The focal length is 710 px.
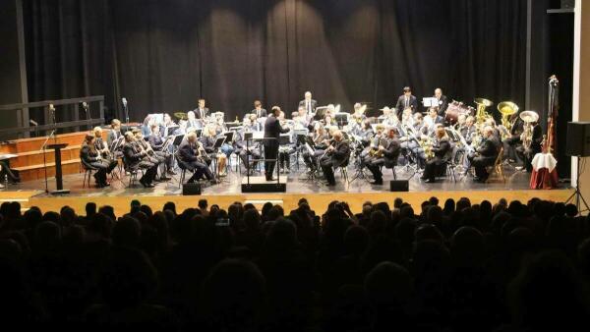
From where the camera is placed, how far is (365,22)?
71.1ft

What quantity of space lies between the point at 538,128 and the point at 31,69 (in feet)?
44.5

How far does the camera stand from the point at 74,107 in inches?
791

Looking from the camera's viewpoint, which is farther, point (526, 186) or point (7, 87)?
point (7, 87)

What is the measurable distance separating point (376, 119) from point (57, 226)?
1279 cm

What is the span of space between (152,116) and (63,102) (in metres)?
2.16

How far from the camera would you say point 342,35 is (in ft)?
71.5

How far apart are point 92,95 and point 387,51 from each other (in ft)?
29.0

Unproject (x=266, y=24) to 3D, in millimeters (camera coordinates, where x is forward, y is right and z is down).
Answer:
(21812, -858, -4349)

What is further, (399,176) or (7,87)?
(7,87)

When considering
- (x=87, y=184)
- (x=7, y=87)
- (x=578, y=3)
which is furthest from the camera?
(x=7, y=87)

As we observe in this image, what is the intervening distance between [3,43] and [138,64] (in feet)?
14.4

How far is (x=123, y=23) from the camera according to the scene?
21.3 m

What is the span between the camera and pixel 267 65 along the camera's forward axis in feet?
72.2

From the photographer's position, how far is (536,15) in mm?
16828

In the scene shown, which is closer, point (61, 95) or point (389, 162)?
point (389, 162)

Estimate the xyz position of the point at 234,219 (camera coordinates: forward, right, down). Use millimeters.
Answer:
(8039, -682, 605)

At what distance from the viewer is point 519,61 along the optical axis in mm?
19109

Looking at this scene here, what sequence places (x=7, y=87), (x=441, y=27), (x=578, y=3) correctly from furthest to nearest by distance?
1. (x=441, y=27)
2. (x=7, y=87)
3. (x=578, y=3)

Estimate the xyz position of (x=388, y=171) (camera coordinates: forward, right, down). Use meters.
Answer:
(16.16, 2.13, 0.12)

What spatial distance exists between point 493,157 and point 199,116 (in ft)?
27.6

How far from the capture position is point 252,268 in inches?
126

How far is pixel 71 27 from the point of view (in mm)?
19891
